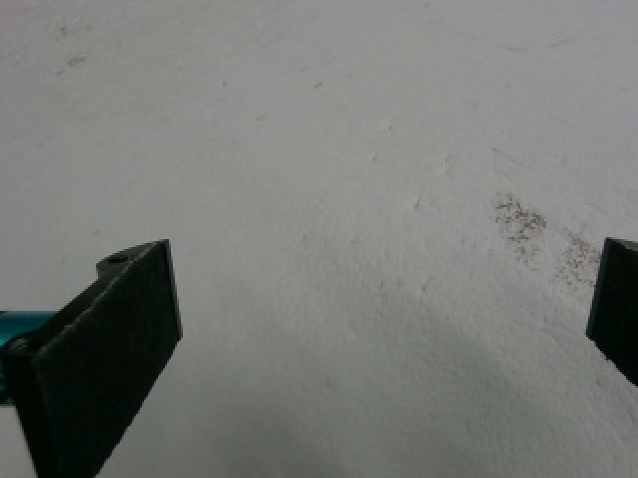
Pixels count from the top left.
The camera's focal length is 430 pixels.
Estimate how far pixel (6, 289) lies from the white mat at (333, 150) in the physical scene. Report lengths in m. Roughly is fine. Close to 0.13 meters.
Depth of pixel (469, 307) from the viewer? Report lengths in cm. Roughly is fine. Looks like 13 centimeters.
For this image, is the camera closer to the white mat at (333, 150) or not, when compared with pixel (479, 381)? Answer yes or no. no
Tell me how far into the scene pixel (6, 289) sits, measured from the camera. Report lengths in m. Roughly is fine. Depth: 0.15 meters.
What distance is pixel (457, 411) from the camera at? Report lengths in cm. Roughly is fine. It's roughly 12 centimeters from the lens.
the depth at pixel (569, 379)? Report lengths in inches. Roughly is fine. Looks like 5 inches.
